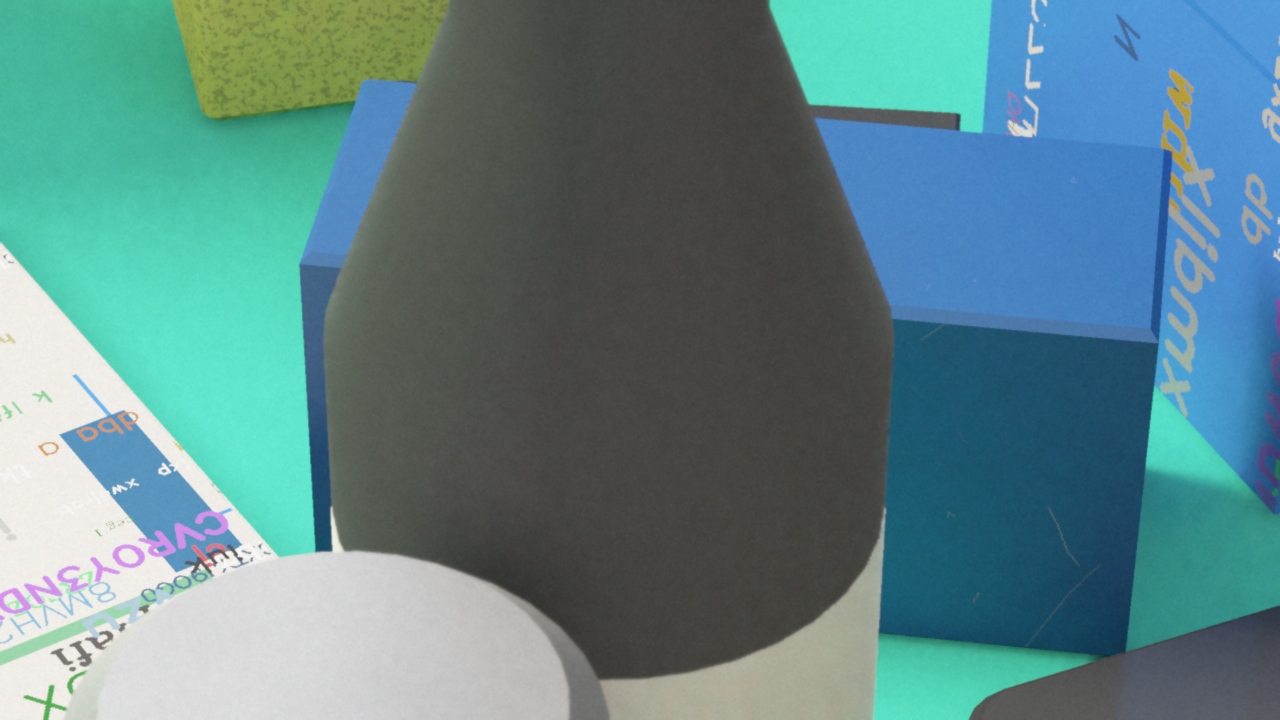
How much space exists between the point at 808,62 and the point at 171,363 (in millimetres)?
134

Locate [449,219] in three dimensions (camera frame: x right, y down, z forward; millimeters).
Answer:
(-19, -14, 405)

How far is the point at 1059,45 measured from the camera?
0.643 meters

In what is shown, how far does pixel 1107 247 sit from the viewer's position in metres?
0.574

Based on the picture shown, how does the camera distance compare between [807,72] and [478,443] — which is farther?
[807,72]

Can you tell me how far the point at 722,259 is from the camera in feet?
1.322

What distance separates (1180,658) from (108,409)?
0.159 metres

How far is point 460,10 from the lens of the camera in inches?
15.74

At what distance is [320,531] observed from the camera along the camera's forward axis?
602 millimetres

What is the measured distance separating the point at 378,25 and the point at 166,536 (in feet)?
0.475

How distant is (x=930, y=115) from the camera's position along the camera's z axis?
0.668 m

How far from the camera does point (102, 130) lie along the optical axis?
2.294 ft

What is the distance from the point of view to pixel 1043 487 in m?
0.577

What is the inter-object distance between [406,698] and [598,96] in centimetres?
6.1

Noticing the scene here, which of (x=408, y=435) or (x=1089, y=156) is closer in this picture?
(x=408, y=435)

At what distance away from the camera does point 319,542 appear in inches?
23.74

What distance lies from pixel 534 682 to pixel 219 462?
242 mm

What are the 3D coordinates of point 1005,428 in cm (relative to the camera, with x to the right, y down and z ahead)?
(5.1, 1.0, 57.1)

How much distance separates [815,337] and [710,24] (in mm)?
37

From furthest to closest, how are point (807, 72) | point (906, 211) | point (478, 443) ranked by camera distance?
1. point (807, 72)
2. point (906, 211)
3. point (478, 443)

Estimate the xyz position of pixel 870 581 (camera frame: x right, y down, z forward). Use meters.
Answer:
(0.025, 0.024, 0.440)

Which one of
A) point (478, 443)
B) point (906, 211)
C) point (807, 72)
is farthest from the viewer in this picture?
point (807, 72)

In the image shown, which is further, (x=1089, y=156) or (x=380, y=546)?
(x=1089, y=156)
